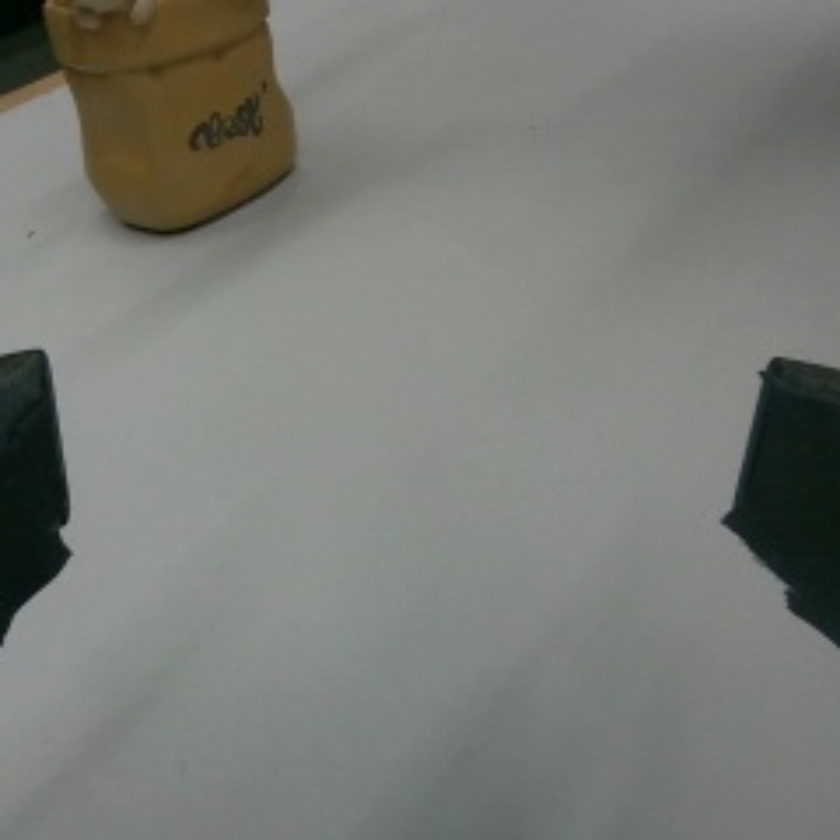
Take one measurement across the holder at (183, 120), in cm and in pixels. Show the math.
Physical size ≈ 7.6 cm
Edge pixels: (78, 124), (279, 79)
Size in pixels = sqrt((279 - 78)^2 + (124 - 79)^2) = 206 px
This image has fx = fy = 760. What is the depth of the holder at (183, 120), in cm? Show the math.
Distance from the camera = focal length * physical size / size in pixels = 760 * 7.6 / 206 = 28.0 cm
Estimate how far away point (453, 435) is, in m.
0.192
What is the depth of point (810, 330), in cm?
20.2
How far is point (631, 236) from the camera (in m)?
0.247
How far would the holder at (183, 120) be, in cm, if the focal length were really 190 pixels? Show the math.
Distance from the camera = focal length * physical size / size in pixels = 190 * 7.6 / 206 = 7.0 cm
